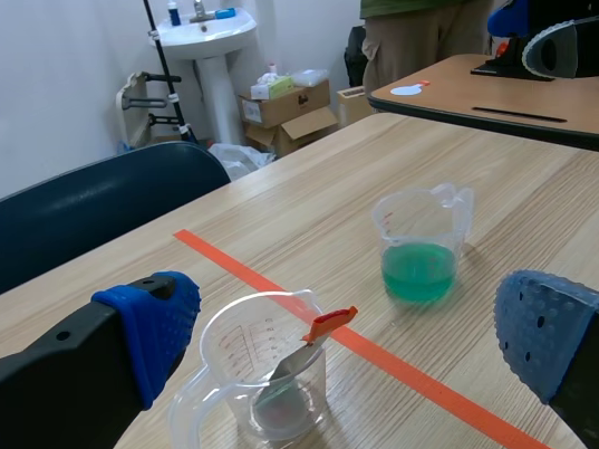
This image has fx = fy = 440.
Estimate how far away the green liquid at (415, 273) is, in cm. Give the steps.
True span ~ 6.9 cm
Edge pixels: (383, 273), (454, 273)
Apparent span = 454 - 383 = 71 px
Distance = focal length * true span / apparent span = 440 * 6.9 / 71 = 42.8 cm
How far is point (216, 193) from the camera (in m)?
0.696
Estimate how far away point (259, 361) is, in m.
0.376
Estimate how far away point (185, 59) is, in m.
2.422
